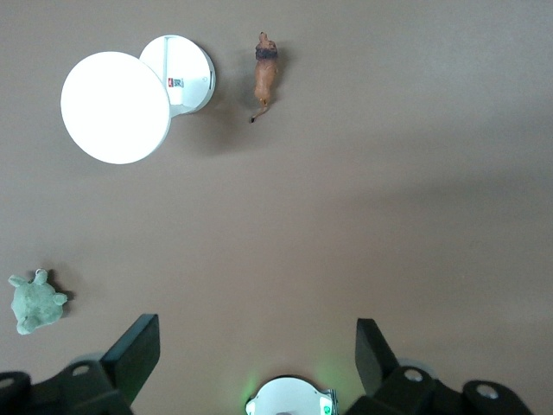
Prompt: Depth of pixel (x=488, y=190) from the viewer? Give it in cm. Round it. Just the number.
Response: 59

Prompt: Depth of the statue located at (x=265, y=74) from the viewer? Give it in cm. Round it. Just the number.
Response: 50

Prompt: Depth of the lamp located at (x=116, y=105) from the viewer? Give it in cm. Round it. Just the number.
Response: 36

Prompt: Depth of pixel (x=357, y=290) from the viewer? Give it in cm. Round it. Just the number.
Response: 65

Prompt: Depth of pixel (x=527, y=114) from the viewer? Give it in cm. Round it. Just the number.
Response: 55

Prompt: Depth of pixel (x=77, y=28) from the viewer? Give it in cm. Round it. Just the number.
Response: 54

